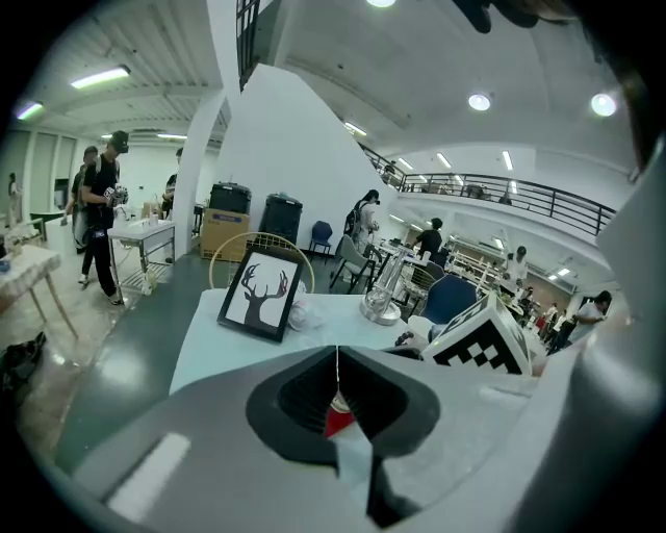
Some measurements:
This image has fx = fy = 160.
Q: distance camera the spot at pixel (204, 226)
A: 167.6 centimetres.
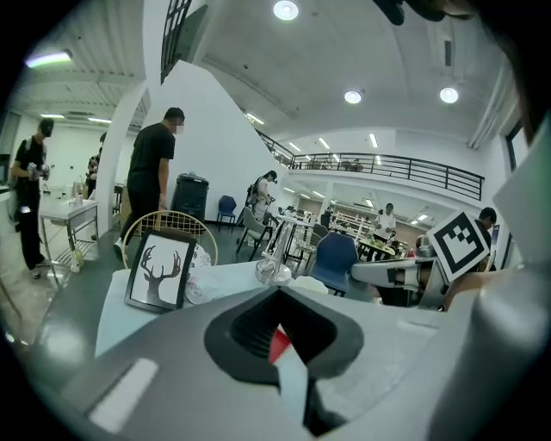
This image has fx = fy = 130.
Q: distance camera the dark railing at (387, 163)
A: 340.9 centimetres.
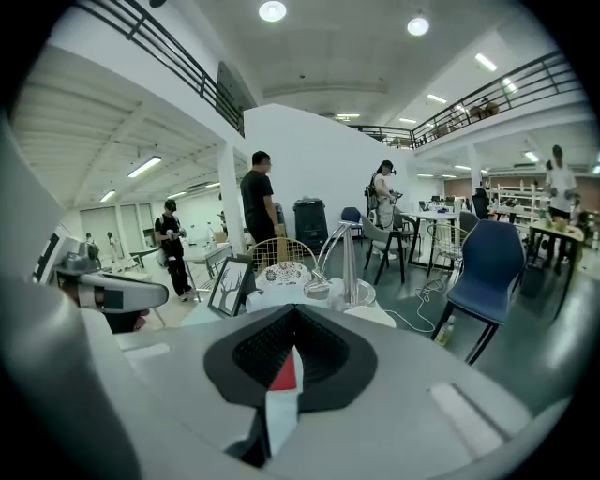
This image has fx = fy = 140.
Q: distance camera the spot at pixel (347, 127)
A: 276.8 centimetres.
